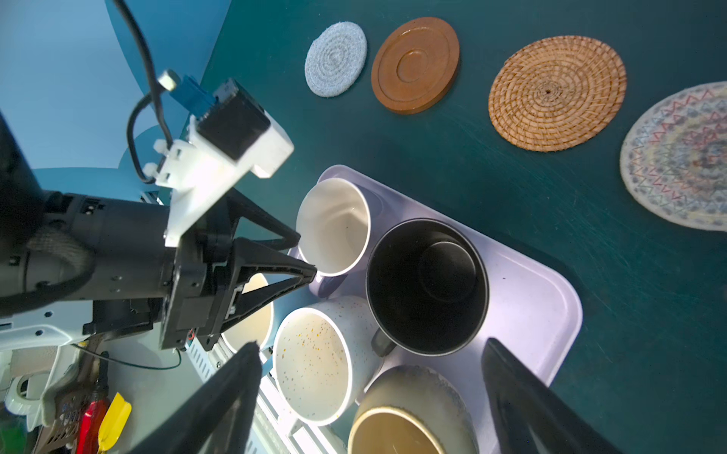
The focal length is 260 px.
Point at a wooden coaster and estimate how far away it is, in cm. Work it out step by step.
Position in the image: (559, 87)
Opposite edges: (557, 36), (557, 150)
Size in pixels = 150 - 36 = 114 px
Real size ≈ 10.7 cm
Depth = focal length × real size / size in pixels = 260 × 10.7 / 114 = 24.4 cm
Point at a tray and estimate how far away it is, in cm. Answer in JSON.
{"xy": [534, 319], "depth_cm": 23.1}
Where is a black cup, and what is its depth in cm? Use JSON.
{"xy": [428, 289], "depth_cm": 27.0}
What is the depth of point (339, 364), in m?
0.30
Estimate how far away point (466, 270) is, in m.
0.26
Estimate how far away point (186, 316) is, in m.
0.15
